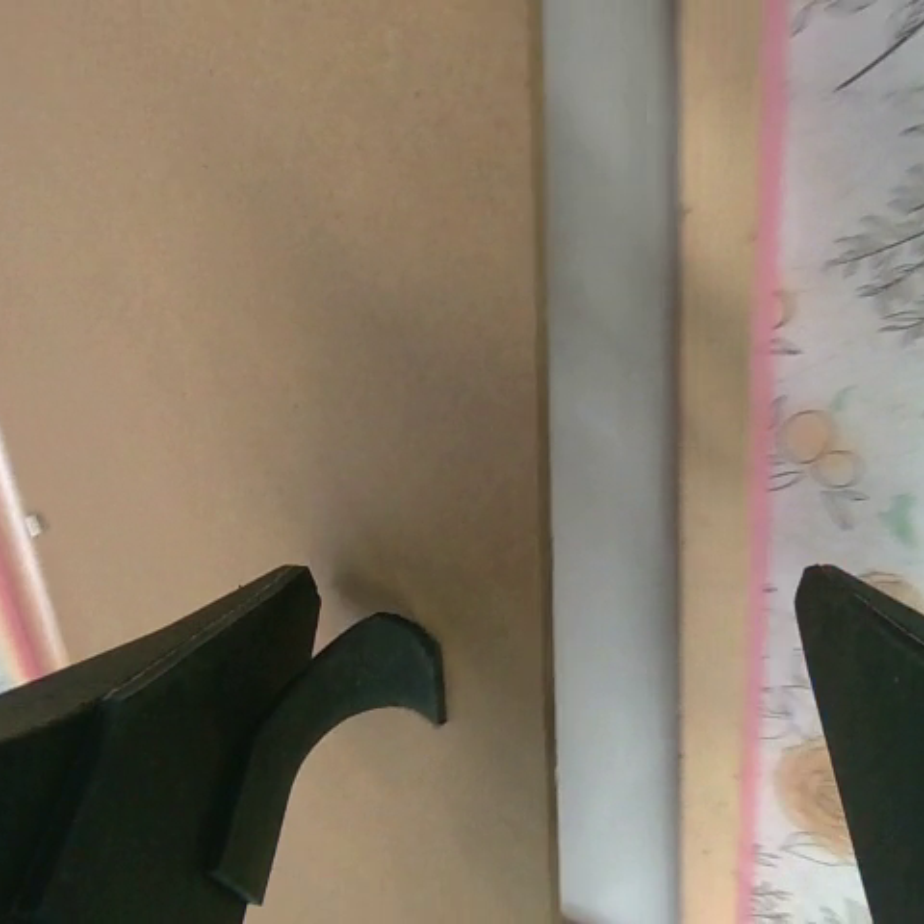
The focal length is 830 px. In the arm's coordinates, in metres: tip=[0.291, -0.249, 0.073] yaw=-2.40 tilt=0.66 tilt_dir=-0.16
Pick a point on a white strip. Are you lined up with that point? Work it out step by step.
White strip: pixel (611, 385)
Going straight down, the gripper lands at: (674, 466)
Error right in the image ≈ -0.016 m
Error up in the image ≈ 0.019 m
Image right, in the arm's axes = (cos(yaw), sin(yaw)) = (cos(-2.40), sin(-2.40)) = (-0.737, -0.675)
Image up, in the arm's axes = (-sin(yaw), cos(yaw)) = (0.675, -0.737)
Move = error right * image right + error up * image up = -0.016 * (-0.737, -0.675) + 0.019 * (0.675, -0.737) = (0.025, -0.003) m
Goal = tip + move = (0.291, -0.249) + (0.025, -0.003) = (0.316, -0.252) m
Distance to move = sqrt(0.025^2 + (-0.003)^2) = 0.025 m
Lined up (within 0.02 m)? 0.025 >= 0.02, so no
